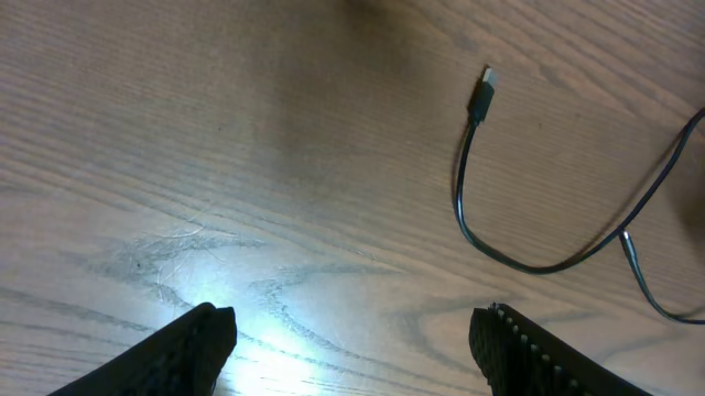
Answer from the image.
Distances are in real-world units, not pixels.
**If I drew a straight line from point <345, 227> to point <29, 196>, how long would it be?**
204 mm

**Estimate the real-world distance between point <380, 204> and point <158, 140>.**
160 mm

**point <294, 98> vs point <499, 233>, which is further away**
point <499, 233>

**What is the depth value of point <380, 204>?**
272 mm

